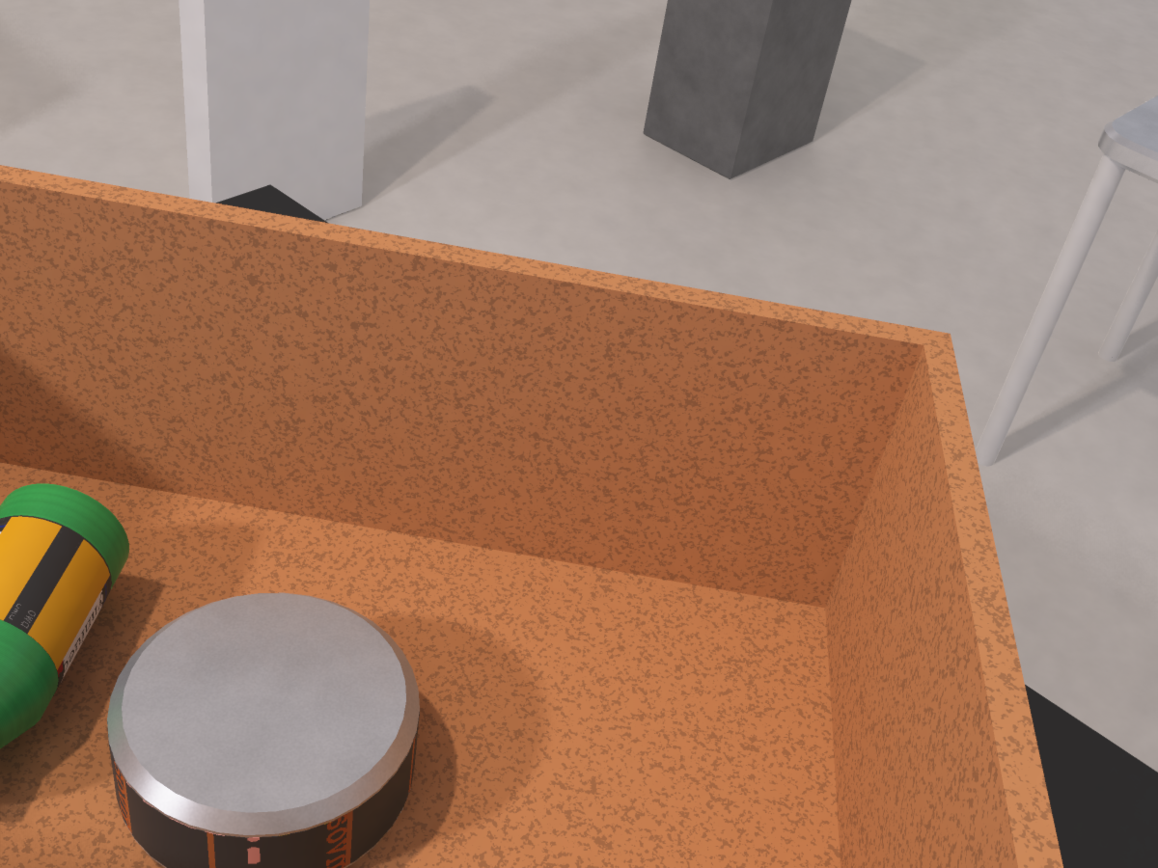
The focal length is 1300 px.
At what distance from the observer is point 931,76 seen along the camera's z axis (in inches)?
104.95

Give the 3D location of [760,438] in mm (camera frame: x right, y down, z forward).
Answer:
(59, 1, 426)

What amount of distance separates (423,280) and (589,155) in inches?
72.04

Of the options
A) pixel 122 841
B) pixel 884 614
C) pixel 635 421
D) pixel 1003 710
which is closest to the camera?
pixel 1003 710

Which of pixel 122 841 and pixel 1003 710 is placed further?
pixel 122 841

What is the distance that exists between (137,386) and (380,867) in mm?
183

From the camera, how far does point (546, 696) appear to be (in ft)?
1.38

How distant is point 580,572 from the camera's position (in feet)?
1.53

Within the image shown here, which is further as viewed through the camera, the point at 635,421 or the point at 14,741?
the point at 635,421

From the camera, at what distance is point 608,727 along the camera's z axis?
414 millimetres

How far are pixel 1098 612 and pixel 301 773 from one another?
4.343 ft

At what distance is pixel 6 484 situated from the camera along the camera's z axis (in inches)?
18.13

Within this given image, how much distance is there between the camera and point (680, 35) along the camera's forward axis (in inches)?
83.84

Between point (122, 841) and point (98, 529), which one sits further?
point (98, 529)

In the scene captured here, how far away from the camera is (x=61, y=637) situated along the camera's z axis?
0.38 metres

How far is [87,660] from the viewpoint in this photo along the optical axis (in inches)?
16.00

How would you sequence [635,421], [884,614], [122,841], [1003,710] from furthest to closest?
[635,421], [884,614], [122,841], [1003,710]

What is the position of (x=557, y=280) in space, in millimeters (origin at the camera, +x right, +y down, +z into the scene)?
(-7, -47, 396)

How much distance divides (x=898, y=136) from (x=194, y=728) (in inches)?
89.34

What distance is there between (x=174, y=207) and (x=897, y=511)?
239mm

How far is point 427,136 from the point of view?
7.068ft

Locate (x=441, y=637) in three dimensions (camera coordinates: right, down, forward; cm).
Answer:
(-4.6, 6.8, 43.4)

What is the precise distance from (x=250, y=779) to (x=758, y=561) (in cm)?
19.6
